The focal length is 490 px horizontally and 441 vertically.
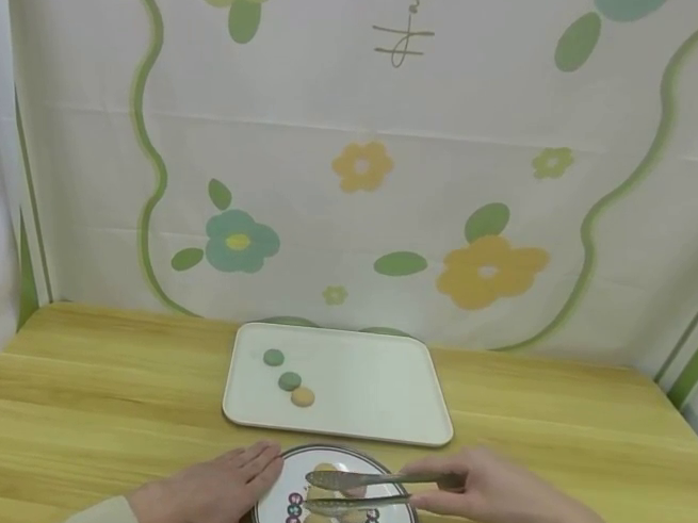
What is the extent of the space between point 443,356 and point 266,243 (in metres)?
0.366

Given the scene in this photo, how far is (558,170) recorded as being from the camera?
0.718m

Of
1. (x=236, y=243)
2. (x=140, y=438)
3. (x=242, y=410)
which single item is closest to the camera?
(x=140, y=438)

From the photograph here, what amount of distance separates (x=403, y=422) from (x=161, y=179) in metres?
0.511

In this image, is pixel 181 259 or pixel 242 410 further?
pixel 181 259

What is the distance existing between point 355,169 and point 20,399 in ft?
1.919

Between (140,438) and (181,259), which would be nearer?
(140,438)

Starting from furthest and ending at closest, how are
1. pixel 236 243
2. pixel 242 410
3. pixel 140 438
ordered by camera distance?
pixel 236 243 > pixel 242 410 > pixel 140 438

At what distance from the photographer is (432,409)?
28.53 inches

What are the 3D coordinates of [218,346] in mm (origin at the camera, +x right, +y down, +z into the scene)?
(-207, 151, 766)

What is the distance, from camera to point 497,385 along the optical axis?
0.885m

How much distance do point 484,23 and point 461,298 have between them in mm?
424

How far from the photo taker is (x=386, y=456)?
24.92 inches

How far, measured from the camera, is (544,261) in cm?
79.4

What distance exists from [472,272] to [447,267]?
3.8 centimetres

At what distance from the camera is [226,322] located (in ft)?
2.714

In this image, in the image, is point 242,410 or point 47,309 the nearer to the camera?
point 242,410

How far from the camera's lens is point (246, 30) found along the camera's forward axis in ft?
1.938

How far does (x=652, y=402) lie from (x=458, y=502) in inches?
20.84

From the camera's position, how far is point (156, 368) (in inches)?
27.44

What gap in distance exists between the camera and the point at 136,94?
62.2 centimetres

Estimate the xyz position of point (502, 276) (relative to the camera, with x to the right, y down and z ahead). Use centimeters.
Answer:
(22.0, 2.5, 80.7)

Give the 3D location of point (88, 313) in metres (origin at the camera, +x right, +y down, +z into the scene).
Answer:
(-0.449, 0.101, 0.787)
